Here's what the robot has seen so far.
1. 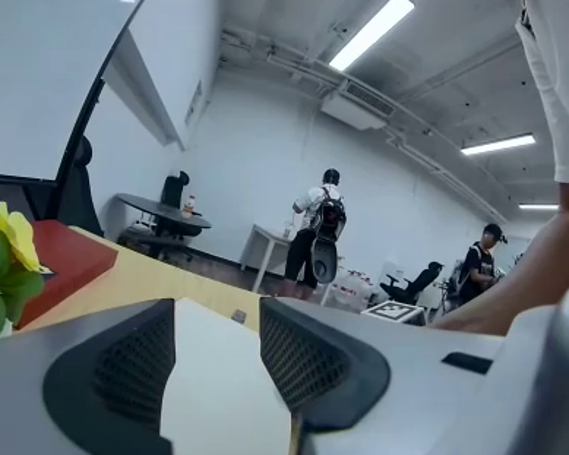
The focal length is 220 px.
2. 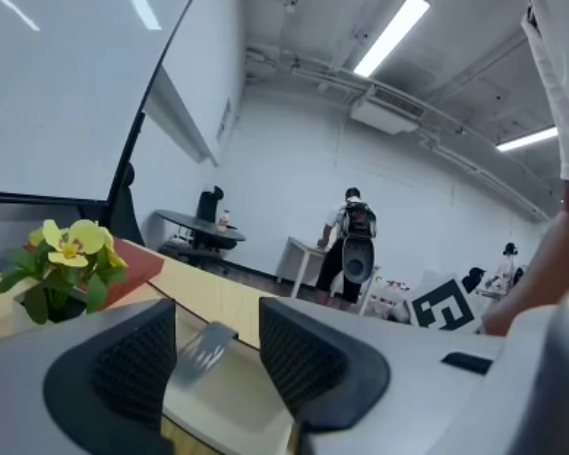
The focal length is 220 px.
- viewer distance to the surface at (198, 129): 160 cm
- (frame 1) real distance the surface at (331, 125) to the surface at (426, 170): 257 cm
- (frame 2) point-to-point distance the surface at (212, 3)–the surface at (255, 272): 332 cm
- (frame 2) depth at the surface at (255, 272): 346 cm
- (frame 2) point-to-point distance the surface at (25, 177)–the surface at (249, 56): 322 cm
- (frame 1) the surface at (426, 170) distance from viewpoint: 462 cm
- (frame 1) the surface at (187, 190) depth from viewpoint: 297 cm
